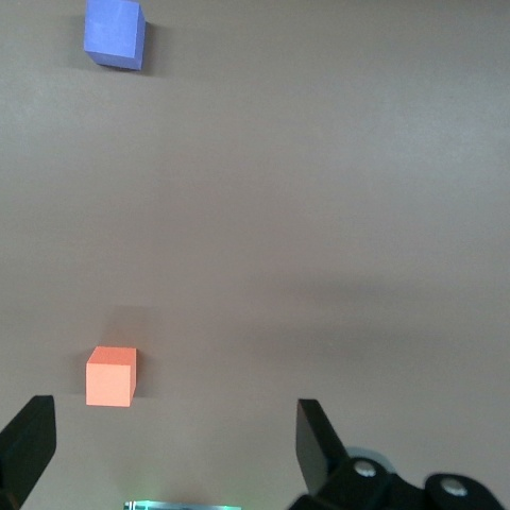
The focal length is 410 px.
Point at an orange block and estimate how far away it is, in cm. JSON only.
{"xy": [111, 367], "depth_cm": 56.0}
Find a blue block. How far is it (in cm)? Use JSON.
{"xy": [115, 21], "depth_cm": 47.8}
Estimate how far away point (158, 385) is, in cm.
62.7
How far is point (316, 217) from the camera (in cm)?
58.2
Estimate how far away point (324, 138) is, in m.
0.560
